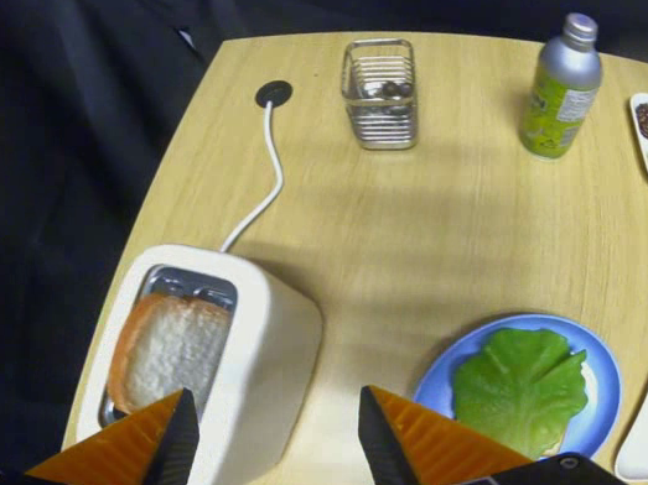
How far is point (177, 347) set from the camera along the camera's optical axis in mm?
225

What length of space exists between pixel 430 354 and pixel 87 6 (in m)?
0.870

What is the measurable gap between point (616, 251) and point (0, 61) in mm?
961

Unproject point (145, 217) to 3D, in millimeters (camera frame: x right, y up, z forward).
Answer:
(-243, 39, 516)

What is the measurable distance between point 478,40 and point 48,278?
2.890 ft

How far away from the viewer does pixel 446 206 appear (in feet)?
1.372

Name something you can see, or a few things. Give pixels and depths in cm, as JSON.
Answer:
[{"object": "white toaster", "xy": [263, 351], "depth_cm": 24.8}, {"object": "blue plate", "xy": [604, 376], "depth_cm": 29.1}, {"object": "bread slice", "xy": [171, 349], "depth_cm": 22.2}]

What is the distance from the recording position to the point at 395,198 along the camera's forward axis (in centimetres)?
43.7

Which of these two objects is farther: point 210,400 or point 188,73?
point 188,73

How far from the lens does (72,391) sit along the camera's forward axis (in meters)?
0.675

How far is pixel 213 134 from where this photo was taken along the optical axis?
54.2 cm

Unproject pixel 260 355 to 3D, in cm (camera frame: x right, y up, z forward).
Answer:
(-3.8, -8.2, 24.4)

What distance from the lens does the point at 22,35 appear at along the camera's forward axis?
0.501 m

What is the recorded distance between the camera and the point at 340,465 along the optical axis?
34.1 centimetres

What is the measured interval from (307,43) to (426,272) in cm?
44.4

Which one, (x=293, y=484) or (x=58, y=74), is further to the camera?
(x=58, y=74)

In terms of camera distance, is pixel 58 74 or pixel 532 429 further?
pixel 58 74

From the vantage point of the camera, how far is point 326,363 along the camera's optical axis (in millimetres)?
387
